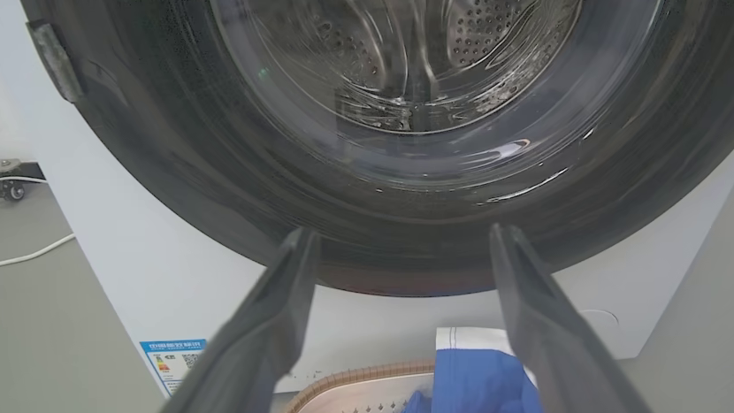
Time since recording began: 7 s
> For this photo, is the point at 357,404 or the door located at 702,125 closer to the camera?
The door located at 702,125
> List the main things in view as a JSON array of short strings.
["washing machine", "gripper fingers", "basket", "blue and white fabric", "label sticker", "white cable"]
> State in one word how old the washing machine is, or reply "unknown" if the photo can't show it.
Unknown
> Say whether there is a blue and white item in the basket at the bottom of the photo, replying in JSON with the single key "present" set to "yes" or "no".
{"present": "yes"}
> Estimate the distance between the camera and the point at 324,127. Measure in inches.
14.6in
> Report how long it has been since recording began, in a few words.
7 seconds
